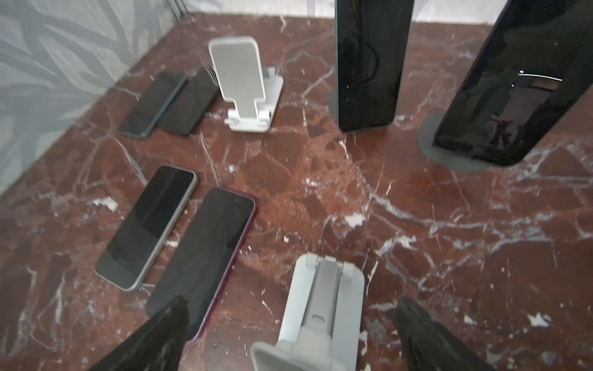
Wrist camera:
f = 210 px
Question: Compute the distance from the fingertips to the white phone stand at x=250, y=87. Give it in centimeters.
Answer: 25.6

Question: Give the depth of the tall black phone at x=124, y=263 relative to the camera. Give it in centimeters.
Answer: 24.6

Question: Looking at the image, how far left or right of the fingertips is the tall black phone at x=124, y=263? Give it in centimeters.
Answer: left: 19.1

